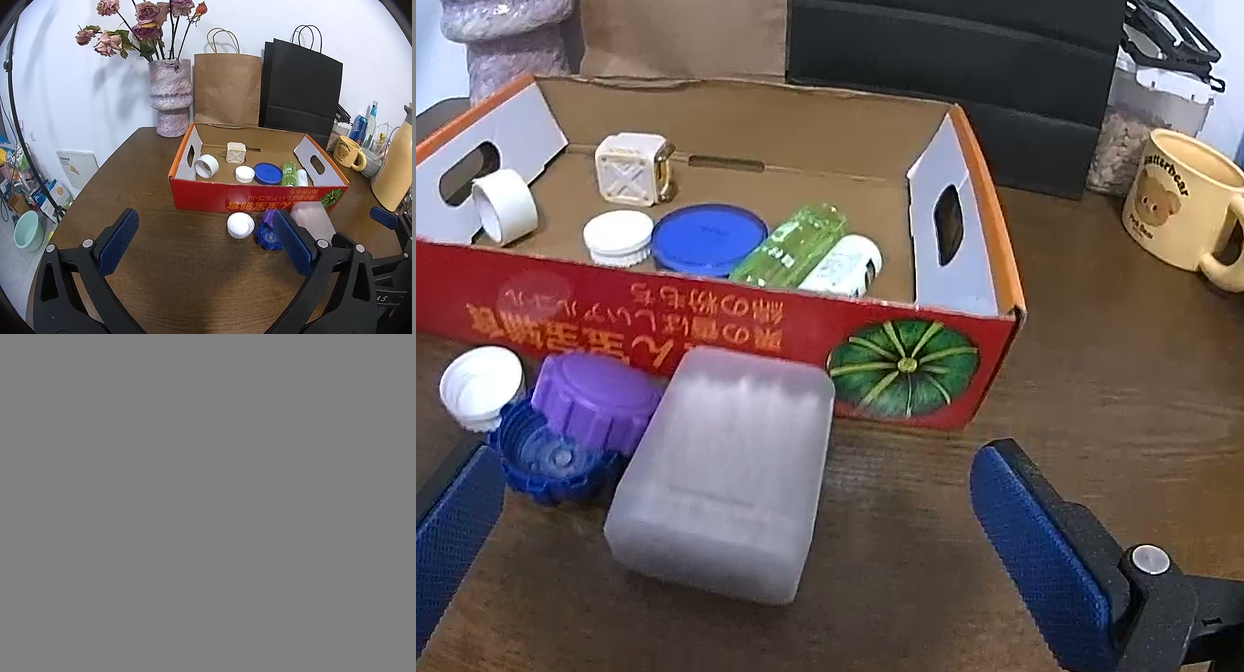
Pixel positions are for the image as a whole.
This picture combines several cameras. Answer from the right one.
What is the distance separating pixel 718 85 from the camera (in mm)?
360

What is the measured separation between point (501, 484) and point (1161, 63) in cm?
47.3

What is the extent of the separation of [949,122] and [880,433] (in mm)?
220

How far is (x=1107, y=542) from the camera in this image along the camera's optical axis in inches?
3.12

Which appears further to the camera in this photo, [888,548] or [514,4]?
[514,4]

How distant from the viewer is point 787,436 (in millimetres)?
185

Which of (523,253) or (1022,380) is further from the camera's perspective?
(1022,380)

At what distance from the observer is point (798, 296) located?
0.195m

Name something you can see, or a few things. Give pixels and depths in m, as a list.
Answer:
- blue lid (710,238): 0.300 m
- counter (1066,388): 0.272 m
- blue cap (552,463): 0.204 m
- white bottle (844,265): 0.277 m
- purple cap (589,398): 0.189 m
- white lid (483,385): 0.210 m

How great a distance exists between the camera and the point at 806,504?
0.171 metres

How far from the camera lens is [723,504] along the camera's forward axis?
163 millimetres

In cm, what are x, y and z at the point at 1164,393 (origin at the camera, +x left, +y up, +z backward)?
(-19.0, -3.6, -27.5)

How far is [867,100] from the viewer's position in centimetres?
36.0

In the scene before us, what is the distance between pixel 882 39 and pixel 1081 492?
324 mm

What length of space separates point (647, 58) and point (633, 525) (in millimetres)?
416

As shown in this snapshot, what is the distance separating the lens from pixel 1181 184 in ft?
1.103

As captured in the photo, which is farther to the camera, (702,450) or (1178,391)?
(1178,391)

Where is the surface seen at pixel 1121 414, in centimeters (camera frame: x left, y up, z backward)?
(-15.1, -4.3, -26.1)
